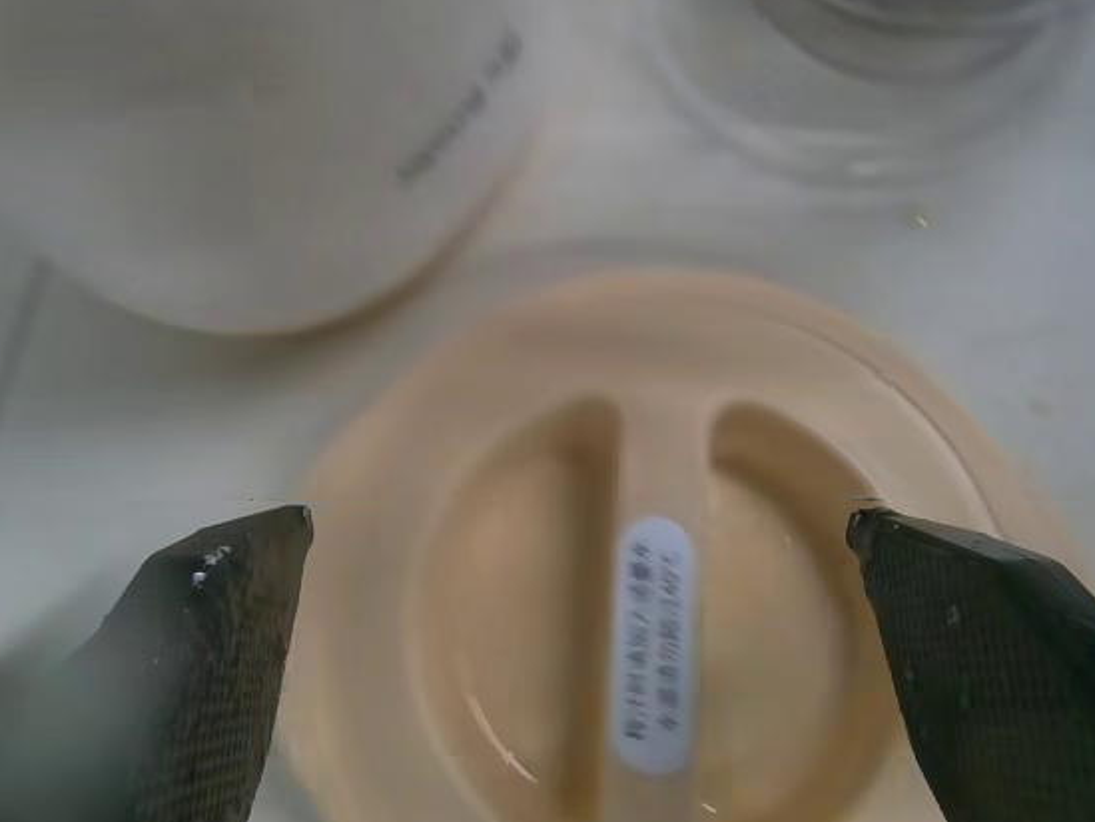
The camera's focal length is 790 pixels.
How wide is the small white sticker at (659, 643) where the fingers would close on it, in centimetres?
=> Around 1.2 centimetres.
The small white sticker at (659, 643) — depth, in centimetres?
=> Around 12.3 centimetres.
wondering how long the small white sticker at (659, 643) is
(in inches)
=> Around 1.6 inches.
